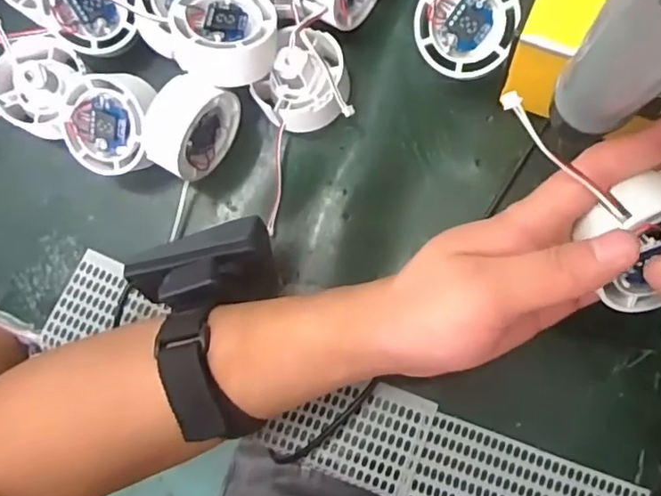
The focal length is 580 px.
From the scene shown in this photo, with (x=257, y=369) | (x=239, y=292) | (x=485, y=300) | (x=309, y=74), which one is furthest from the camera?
(x=309, y=74)

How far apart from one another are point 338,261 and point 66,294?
162 mm

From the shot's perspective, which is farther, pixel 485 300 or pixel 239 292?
pixel 239 292

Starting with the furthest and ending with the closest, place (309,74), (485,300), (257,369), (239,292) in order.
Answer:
(309,74) > (239,292) > (257,369) > (485,300)

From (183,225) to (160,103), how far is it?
7.3cm

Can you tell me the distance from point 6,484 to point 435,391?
209 mm

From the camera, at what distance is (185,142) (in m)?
0.305

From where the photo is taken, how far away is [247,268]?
0.293 metres

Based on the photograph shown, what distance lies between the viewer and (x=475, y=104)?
329mm

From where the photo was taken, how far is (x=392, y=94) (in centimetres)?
33.3

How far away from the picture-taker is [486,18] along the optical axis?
30.1 centimetres

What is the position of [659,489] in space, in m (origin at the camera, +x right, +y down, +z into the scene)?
(0.167, 0.122, 0.281)

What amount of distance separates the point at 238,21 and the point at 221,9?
0.012 metres

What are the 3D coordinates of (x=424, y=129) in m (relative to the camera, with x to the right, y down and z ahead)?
(0.054, -0.068, 0.328)

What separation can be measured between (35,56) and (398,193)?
0.229m

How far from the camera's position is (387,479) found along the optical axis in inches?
11.89

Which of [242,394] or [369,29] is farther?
[369,29]

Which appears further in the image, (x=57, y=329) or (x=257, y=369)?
(x=57, y=329)

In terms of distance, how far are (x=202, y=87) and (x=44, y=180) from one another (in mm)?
130

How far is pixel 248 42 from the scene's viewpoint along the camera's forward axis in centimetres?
29.9

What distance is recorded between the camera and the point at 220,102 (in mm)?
327

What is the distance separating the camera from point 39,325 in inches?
13.64

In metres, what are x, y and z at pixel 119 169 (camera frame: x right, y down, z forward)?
(-0.118, -0.044, 0.331)
